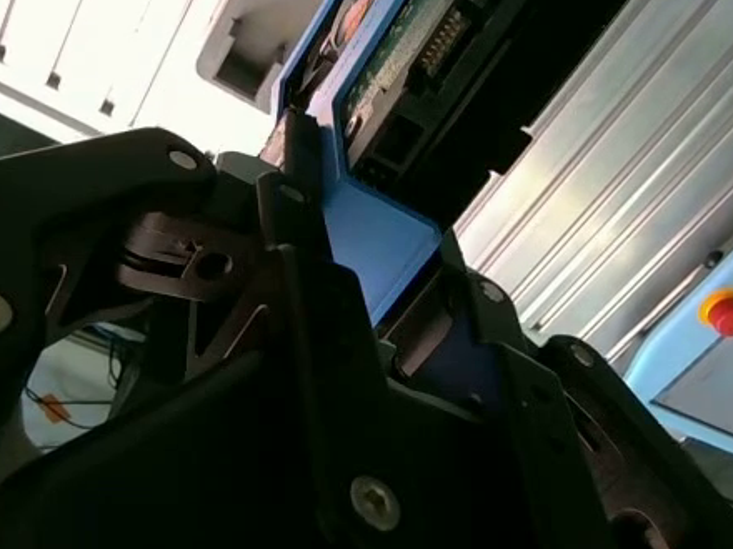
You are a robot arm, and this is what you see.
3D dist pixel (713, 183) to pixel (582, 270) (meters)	0.117
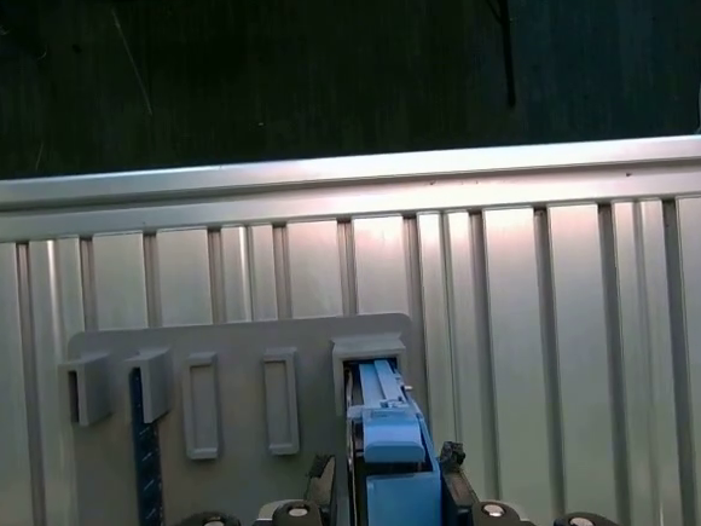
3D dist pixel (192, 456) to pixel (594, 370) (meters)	0.243
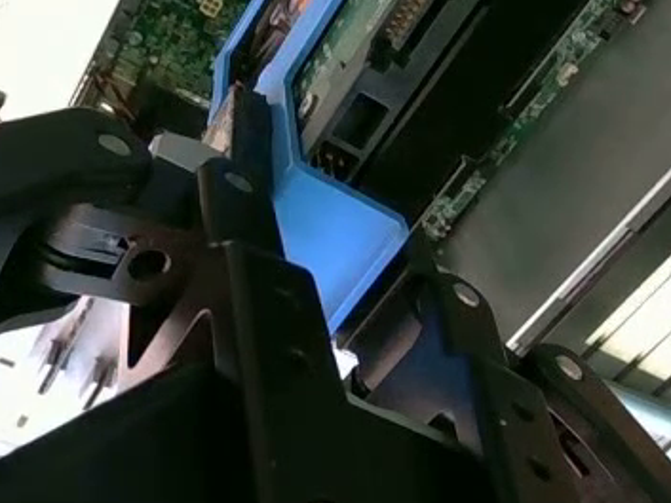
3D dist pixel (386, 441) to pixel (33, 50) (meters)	0.251
